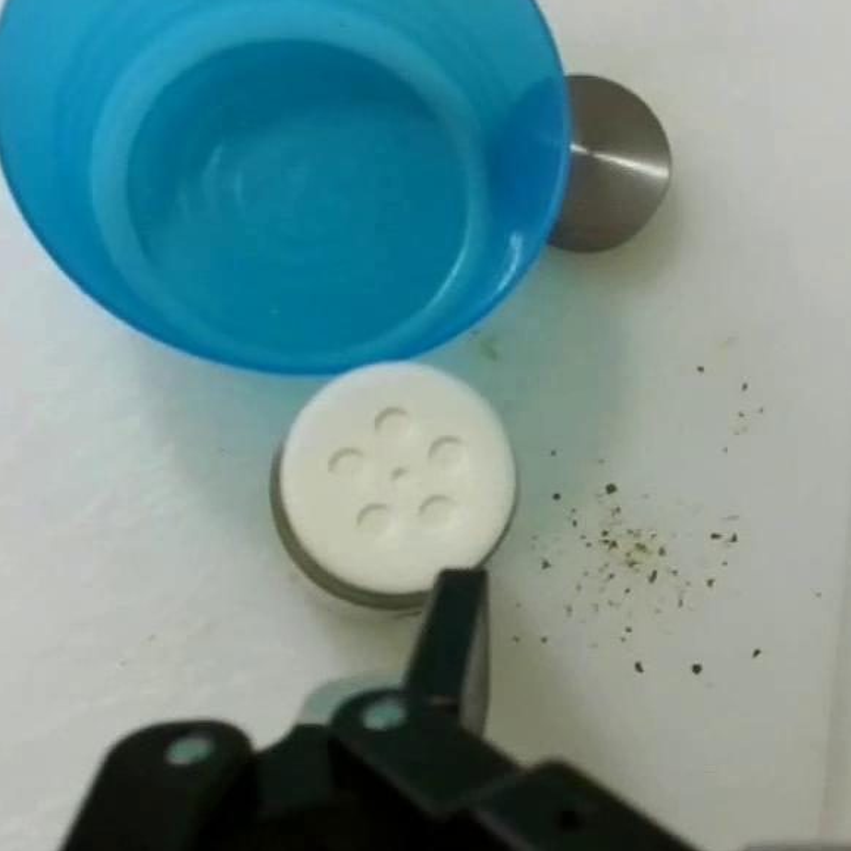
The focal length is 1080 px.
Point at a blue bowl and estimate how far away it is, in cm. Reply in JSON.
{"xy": [285, 124], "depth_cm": 27.1}
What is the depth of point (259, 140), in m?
0.269
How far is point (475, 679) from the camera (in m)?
0.134
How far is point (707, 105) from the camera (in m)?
0.303
